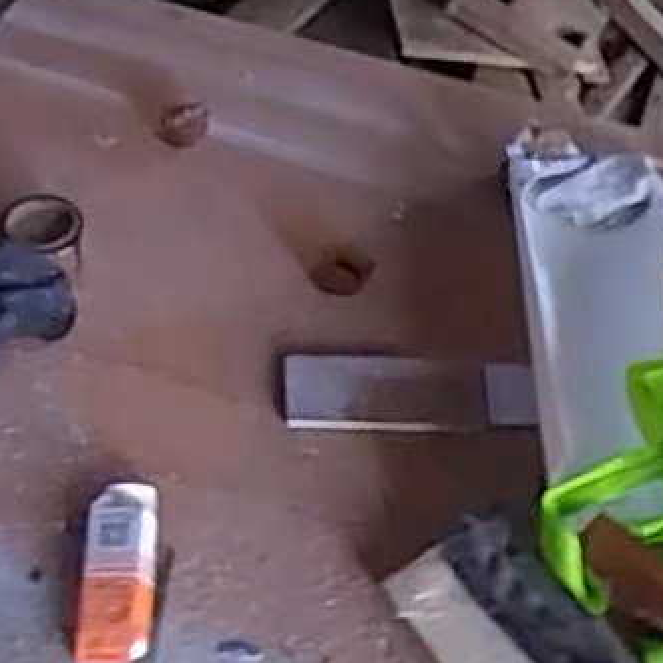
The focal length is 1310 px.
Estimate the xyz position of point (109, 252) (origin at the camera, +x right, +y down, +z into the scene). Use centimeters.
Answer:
(-19.4, -6.9, 113.4)

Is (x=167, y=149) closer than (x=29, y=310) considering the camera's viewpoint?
No

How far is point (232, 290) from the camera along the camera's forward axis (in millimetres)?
1147

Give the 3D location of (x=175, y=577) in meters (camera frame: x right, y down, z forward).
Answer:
(-0.114, 0.178, 0.972)

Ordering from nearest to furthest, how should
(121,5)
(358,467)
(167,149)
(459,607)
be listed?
(459,607), (358,467), (167,149), (121,5)

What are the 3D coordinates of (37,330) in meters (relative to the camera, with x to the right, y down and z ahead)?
(-0.241, -0.001, 1.069)

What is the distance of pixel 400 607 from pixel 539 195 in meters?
0.44

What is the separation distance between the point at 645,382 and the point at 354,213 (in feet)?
1.07

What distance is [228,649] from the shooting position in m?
0.95

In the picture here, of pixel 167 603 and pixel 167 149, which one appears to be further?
pixel 167 149

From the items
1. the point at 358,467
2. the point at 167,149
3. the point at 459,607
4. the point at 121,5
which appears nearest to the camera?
the point at 459,607

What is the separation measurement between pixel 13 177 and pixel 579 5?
1.22 meters

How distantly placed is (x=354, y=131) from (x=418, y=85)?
9.5cm

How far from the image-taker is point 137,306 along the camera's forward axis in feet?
3.66

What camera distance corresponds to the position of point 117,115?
1.24 meters

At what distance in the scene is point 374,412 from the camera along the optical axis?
42.59 inches

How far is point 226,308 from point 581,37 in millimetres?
1204

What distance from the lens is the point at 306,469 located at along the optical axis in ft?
3.43

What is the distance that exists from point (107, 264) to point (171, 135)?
0.17 meters

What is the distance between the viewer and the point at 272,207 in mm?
1212

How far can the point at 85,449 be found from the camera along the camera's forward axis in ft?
3.39

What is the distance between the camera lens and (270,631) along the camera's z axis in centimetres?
95.9
